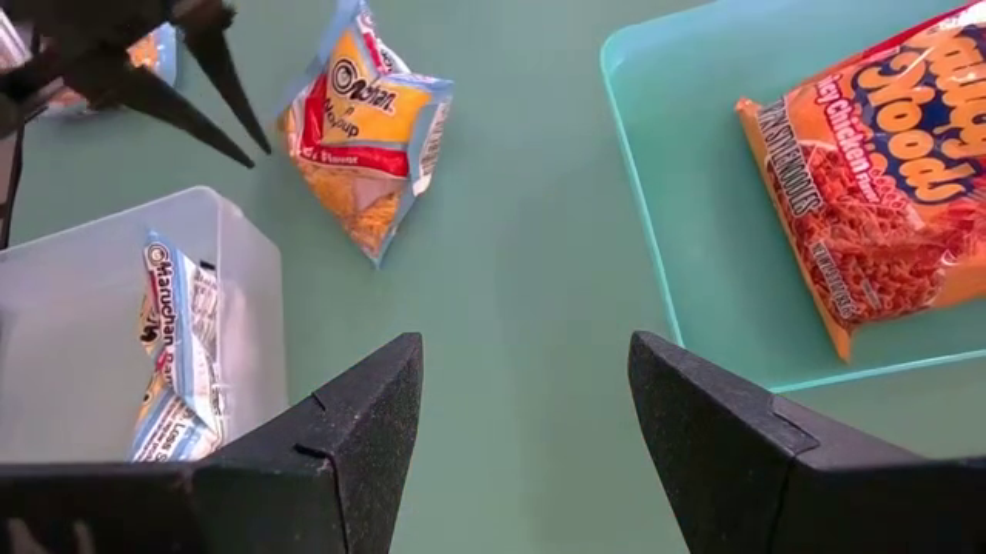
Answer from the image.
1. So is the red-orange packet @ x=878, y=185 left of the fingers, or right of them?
That's right.
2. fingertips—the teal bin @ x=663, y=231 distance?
Around 19.9 cm to the teal bin @ x=663, y=231.
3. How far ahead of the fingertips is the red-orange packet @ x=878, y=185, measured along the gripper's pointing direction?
Approx. 12.6 cm.
